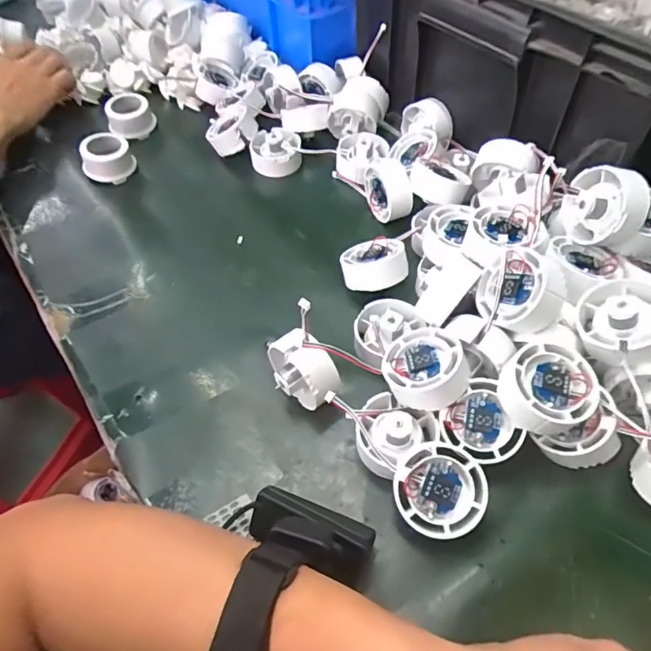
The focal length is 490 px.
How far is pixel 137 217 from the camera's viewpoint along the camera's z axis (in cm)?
50.3

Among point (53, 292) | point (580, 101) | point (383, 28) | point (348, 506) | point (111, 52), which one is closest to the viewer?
point (348, 506)

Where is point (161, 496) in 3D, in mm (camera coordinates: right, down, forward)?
(-111, 115, 332)

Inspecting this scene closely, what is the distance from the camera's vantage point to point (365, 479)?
1.089 feet

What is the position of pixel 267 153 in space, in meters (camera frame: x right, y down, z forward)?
(-0.063, -0.185, 0.530)

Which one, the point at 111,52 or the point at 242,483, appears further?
the point at 111,52

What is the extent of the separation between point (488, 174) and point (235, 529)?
36.2 cm

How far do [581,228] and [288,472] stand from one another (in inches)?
11.04

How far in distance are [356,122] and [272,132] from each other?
3.57 inches

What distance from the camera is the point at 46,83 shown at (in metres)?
0.573

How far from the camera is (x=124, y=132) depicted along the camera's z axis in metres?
0.567

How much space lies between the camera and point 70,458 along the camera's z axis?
3.205 ft

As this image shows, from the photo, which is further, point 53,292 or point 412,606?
point 53,292

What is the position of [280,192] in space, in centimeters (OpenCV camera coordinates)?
(-4.9, -14.5, 53.6)

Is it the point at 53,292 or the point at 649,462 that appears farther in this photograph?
the point at 53,292

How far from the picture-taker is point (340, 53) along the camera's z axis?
57.2cm

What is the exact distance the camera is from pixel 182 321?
42.2 cm

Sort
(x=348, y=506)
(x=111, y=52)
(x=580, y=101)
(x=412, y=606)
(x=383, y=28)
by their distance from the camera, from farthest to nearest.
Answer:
1. (x=111, y=52)
2. (x=383, y=28)
3. (x=580, y=101)
4. (x=348, y=506)
5. (x=412, y=606)

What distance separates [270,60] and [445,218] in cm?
34.8

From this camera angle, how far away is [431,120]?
19.82 inches

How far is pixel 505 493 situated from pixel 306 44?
1.668ft

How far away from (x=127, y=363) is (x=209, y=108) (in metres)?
0.371

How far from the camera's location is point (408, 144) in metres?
0.503
